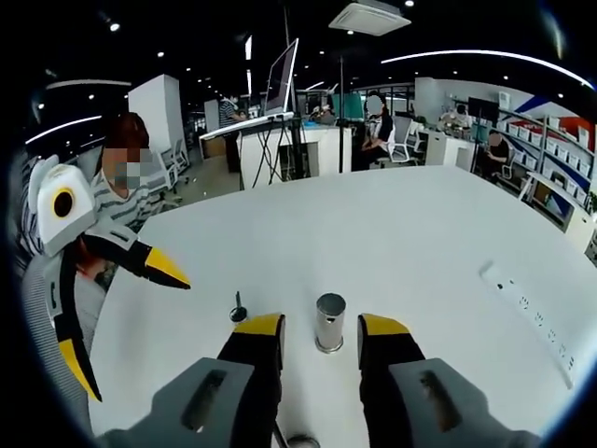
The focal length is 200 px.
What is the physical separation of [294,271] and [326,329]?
11.7cm

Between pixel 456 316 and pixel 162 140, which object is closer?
pixel 456 316

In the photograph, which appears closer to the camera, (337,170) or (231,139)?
(337,170)

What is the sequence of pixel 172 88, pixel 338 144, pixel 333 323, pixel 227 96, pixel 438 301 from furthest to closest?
pixel 227 96, pixel 172 88, pixel 338 144, pixel 438 301, pixel 333 323

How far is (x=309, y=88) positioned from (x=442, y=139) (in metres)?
3.112

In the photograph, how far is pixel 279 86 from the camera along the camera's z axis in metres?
0.501

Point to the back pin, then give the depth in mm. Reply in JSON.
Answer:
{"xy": [329, 322], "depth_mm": 119}

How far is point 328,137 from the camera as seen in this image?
1.780 meters

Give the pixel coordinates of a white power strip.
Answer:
(532, 313)

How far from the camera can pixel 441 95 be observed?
3309 mm

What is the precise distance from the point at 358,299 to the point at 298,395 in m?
0.117

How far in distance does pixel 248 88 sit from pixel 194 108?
4.711 ft

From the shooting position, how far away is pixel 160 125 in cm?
254.4

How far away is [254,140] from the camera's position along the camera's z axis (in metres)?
1.718

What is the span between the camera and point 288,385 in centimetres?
12.2

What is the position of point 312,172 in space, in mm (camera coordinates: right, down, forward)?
(11, -586, 2009)

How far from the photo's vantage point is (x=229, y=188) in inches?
105.24

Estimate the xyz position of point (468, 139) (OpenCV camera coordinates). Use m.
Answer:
(3.020, -1.698, 2.578)

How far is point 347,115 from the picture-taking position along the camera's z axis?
1484 mm
